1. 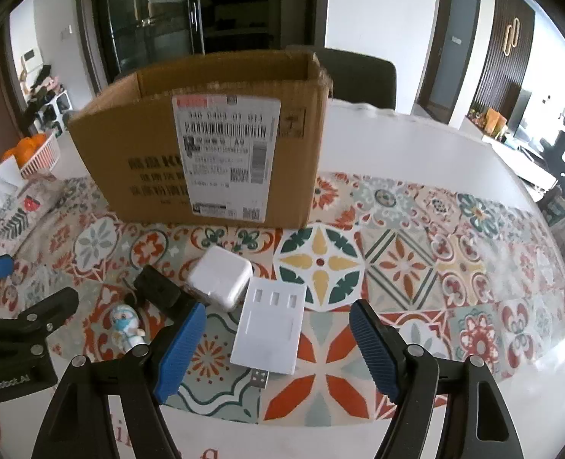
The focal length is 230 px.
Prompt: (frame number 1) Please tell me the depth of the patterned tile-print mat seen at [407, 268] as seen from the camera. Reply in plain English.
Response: The estimated depth of the patterned tile-print mat seen at [407, 268] from the camera is 223 mm.

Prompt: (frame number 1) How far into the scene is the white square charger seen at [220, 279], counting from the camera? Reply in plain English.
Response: The estimated depth of the white square charger seen at [220, 279] from the camera is 181 mm.

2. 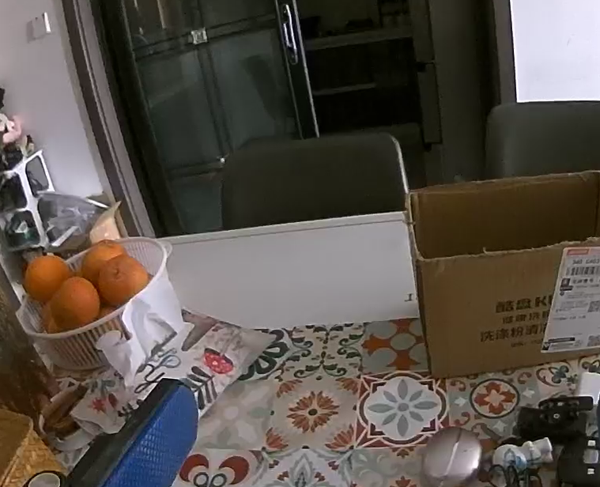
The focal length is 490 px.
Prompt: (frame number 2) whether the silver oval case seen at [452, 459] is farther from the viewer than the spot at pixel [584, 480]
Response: yes

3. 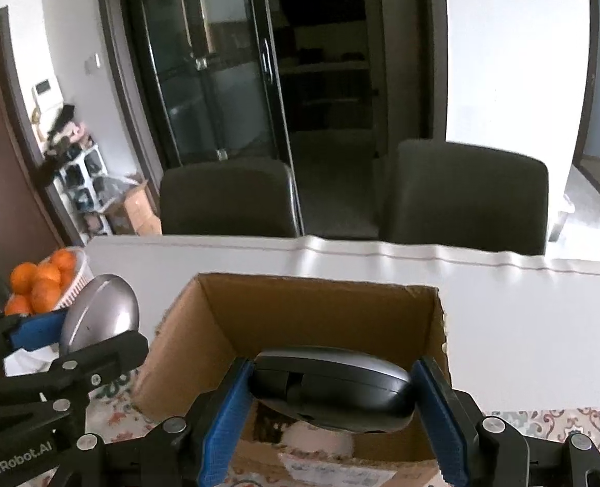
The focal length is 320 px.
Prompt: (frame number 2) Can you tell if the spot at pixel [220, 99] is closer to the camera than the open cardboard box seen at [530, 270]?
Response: no

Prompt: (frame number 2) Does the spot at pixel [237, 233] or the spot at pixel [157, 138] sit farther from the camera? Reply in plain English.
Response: For the spot at pixel [237, 233] versus the spot at pixel [157, 138], the deeper object is the spot at pixel [157, 138].

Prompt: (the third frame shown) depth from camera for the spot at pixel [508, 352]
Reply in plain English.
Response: The depth of the spot at pixel [508, 352] is 335 mm.

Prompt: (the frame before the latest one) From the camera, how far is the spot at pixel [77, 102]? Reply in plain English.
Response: The depth of the spot at pixel [77, 102] is 1780 mm.

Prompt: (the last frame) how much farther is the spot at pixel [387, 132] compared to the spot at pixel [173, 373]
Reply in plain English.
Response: Depth-wise, the spot at pixel [387, 132] exceeds the spot at pixel [173, 373] by 1200 mm.

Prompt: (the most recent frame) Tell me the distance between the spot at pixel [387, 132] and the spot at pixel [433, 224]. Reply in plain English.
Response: Measured point to point, the spot at pixel [387, 132] and the spot at pixel [433, 224] are 945 mm apart.

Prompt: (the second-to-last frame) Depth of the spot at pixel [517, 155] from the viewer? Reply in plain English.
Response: As far as I can tell, the spot at pixel [517, 155] is 938 mm from the camera.

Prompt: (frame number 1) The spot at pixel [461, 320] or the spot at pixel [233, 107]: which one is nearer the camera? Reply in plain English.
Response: The nearer to the camera, of the spot at pixel [461, 320] and the spot at pixel [233, 107], is the spot at pixel [233, 107].

